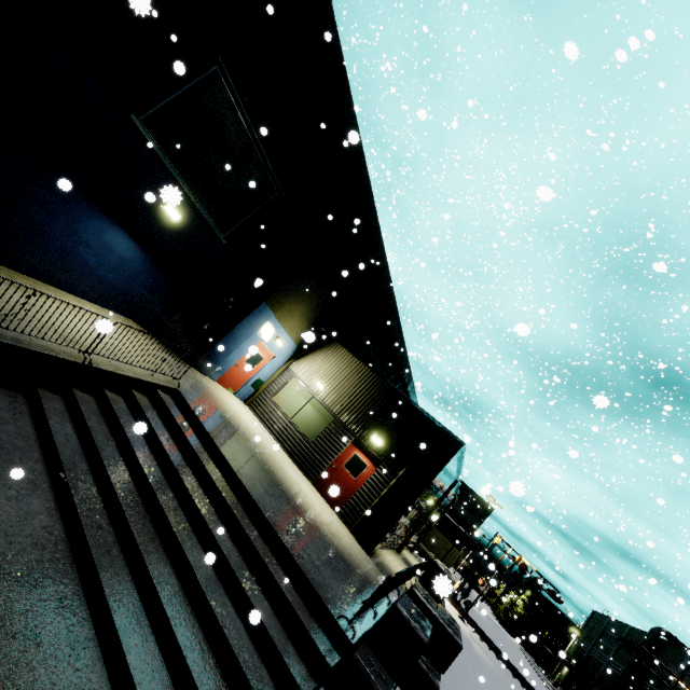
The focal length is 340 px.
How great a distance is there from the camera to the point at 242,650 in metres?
4.53

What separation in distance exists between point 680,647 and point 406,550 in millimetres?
45435

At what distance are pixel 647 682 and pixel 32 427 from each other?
222ft

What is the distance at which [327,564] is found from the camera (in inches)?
289

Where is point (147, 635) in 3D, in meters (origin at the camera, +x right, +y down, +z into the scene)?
(-2.41, 3.54, 4.20)

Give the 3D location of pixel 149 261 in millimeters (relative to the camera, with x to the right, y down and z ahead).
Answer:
(-5645, -2411, 9953)

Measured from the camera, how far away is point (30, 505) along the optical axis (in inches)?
182

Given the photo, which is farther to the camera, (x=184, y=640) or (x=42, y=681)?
(x=184, y=640)

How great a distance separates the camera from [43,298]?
25.9 ft

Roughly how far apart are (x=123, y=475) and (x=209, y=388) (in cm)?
620

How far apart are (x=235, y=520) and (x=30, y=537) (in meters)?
2.85

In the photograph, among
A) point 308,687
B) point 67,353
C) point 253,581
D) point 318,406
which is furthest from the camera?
point 318,406

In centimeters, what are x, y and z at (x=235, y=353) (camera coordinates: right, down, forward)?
(-438, 32, 1382)

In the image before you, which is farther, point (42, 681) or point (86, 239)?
point (86, 239)

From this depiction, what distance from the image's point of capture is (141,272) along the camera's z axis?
998 centimetres

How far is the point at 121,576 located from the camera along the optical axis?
4.57 metres

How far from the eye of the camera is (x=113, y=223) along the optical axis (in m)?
8.86

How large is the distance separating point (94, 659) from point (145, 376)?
5397mm

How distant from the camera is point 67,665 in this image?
3510mm

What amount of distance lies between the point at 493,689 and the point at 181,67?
97.5 feet

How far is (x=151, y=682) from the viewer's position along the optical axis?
3.79 m

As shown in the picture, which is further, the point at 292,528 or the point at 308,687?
the point at 292,528

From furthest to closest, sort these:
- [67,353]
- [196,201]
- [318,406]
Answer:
[318,406] → [196,201] → [67,353]
